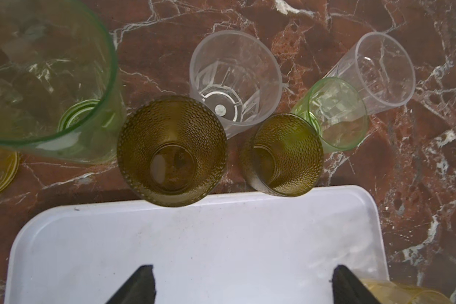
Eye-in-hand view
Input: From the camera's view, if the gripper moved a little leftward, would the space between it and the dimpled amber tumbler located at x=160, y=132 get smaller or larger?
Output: smaller
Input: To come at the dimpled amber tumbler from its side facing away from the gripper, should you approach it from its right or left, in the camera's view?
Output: left
